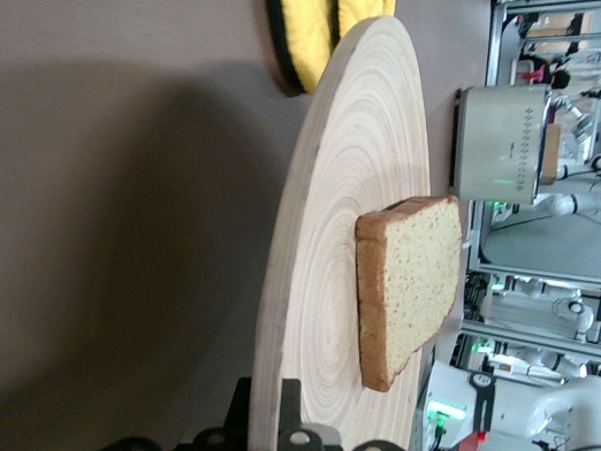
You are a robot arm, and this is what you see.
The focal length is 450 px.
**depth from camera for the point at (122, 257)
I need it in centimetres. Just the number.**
18.8

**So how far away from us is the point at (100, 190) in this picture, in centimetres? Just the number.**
17.4

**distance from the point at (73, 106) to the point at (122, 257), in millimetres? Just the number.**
63

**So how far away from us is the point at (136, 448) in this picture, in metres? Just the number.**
0.108

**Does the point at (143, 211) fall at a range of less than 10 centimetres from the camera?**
No.

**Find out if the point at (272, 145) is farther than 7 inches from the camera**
Yes.

